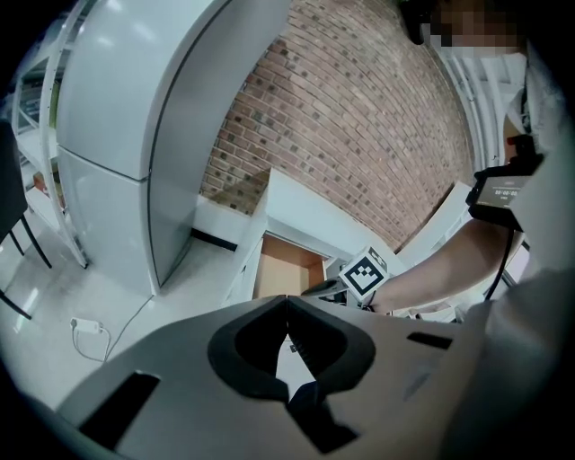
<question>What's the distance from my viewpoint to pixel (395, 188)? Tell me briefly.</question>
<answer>Measured from the camera, pixel (395, 188) is 0.976 metres away.</answer>
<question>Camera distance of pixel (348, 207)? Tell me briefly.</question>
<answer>The camera depth at pixel (348, 207) is 1.049 metres.</answer>
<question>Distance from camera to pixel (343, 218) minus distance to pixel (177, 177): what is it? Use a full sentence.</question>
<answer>Pixel (343, 218) is more remote from the camera than pixel (177, 177) by 0.382 metres.</answer>
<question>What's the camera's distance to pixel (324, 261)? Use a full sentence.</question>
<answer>The estimated depth of pixel (324, 261) from the camera is 0.565 metres.</answer>
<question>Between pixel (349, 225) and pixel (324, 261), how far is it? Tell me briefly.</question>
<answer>Straight-line distance, pixel (324, 261) to pixel (349, 225): 0.335 metres.</answer>
